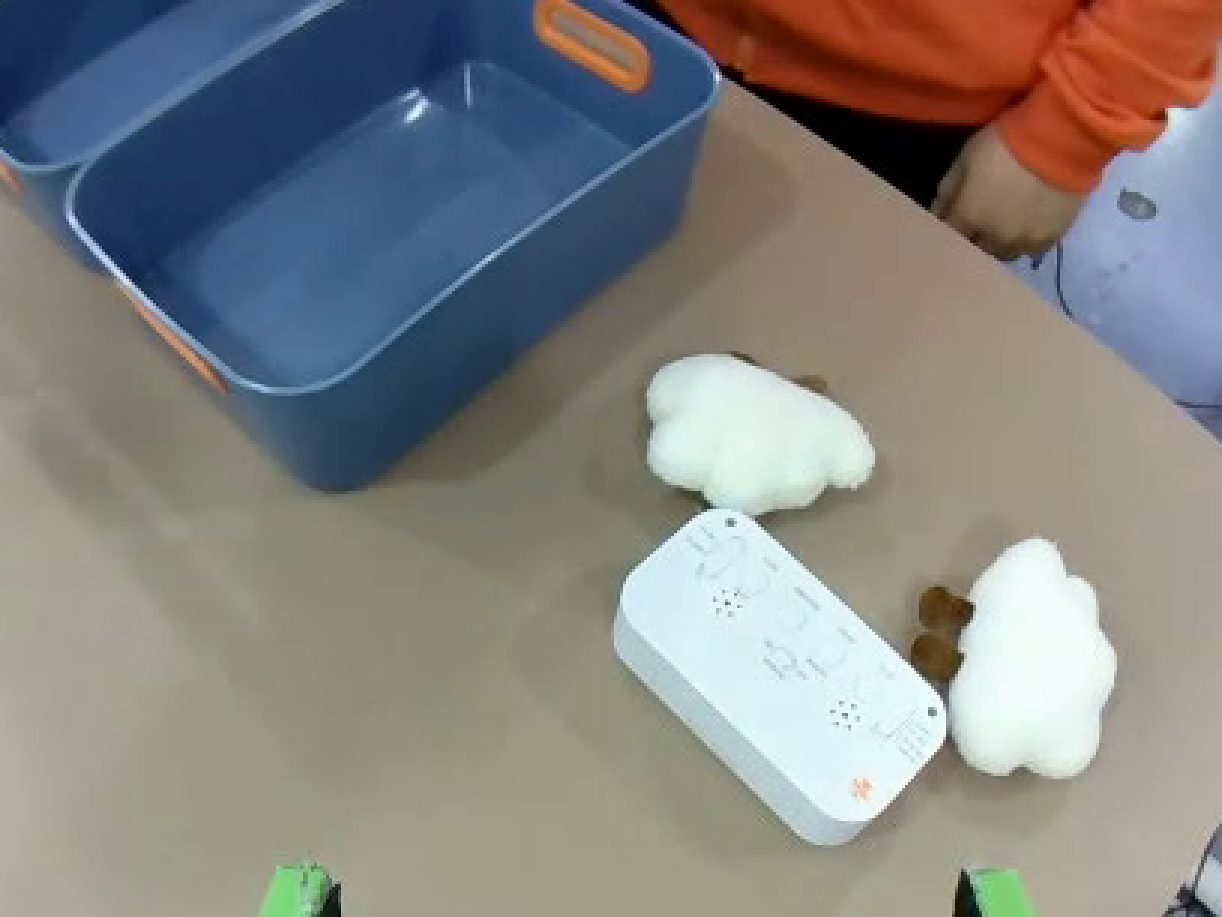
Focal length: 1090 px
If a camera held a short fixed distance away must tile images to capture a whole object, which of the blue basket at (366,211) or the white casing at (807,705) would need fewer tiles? The white casing
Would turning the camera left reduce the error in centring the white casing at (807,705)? No
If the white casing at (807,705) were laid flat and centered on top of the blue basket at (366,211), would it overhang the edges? No
